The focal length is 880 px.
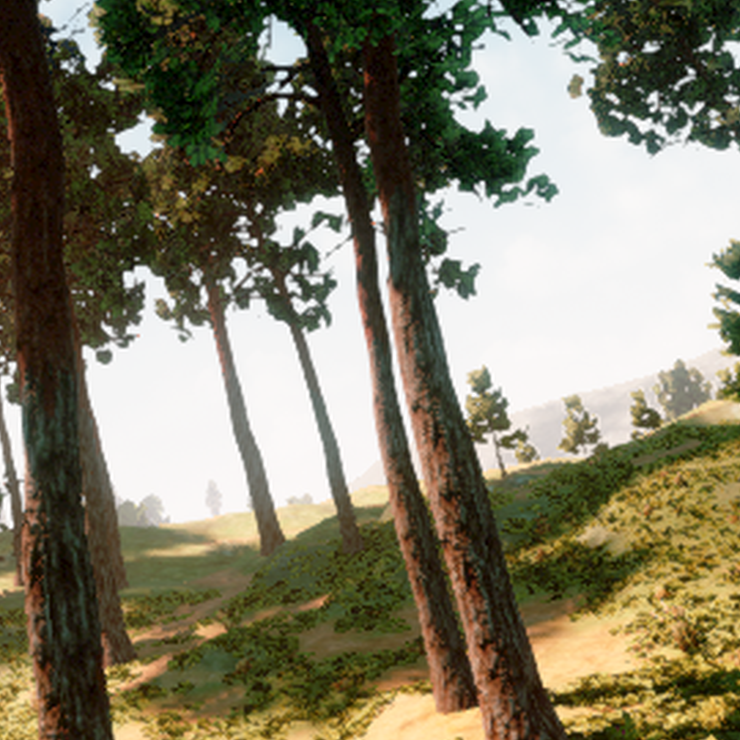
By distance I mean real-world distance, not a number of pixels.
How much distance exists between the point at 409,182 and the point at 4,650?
26.1 metres

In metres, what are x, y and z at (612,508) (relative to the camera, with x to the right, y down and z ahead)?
(6.91, 3.71, 27.71)

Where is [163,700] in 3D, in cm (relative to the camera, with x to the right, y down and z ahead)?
(-522, 781, 2292)

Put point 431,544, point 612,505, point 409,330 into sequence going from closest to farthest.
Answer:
point 409,330
point 431,544
point 612,505

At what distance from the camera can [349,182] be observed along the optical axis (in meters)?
17.1

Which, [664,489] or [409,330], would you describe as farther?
[664,489]

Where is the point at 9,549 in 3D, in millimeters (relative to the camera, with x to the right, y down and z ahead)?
(-21318, 10077, 52211)

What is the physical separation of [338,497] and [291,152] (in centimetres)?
1349

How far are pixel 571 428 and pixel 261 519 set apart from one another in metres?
32.8

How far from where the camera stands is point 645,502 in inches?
1069

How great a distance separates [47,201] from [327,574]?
27122 millimetres

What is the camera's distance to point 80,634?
694cm

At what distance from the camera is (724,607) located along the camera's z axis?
709 inches

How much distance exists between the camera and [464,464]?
12.3 metres

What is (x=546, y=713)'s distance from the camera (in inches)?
470

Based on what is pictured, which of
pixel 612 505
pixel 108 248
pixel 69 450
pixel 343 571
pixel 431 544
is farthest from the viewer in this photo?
pixel 343 571

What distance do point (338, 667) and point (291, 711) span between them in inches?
63.8

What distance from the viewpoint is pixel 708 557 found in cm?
2152

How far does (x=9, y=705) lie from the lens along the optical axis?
26.6 metres

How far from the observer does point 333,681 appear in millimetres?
20952

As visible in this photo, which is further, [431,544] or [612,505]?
[612,505]

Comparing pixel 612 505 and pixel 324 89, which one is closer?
pixel 324 89

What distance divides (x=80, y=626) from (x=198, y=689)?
56.6ft
